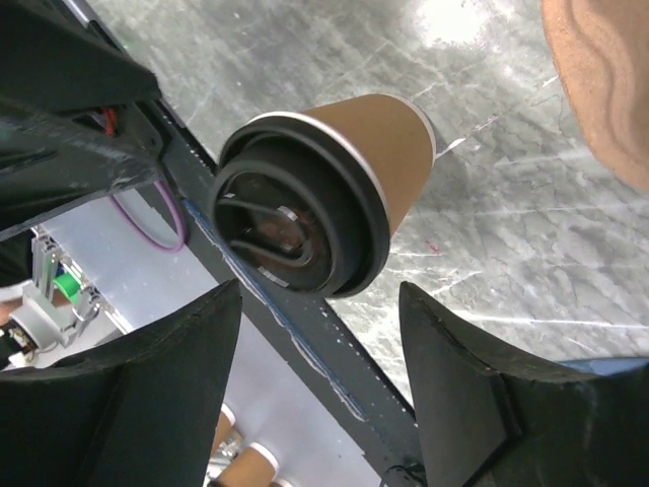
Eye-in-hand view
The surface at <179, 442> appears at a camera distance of 9.3 cm.
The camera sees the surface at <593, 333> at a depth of 23.4 cm.
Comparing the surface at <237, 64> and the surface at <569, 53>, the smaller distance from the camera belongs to the surface at <569, 53>.
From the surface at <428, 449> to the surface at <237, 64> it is 26.5 cm.
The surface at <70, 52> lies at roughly 16.7 cm from the camera.
